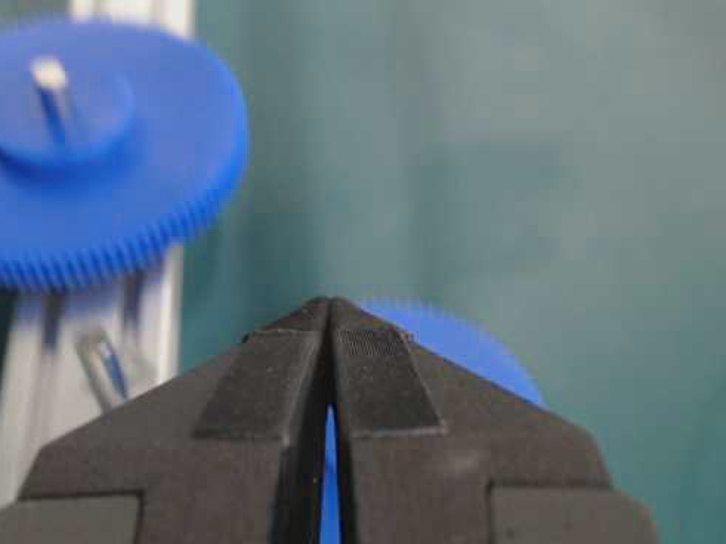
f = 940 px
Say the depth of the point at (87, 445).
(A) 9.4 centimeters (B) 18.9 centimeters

(A)

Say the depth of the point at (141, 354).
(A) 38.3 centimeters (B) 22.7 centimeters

(A)

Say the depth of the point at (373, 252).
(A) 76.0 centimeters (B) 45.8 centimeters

(B)

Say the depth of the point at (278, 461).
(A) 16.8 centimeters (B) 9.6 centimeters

(B)

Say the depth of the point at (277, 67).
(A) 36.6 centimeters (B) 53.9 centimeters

(B)

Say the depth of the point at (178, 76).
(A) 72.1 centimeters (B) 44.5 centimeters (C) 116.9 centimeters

(B)

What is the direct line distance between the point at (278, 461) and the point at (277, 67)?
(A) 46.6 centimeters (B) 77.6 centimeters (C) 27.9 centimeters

(A)

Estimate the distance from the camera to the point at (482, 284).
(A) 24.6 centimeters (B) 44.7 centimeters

(B)

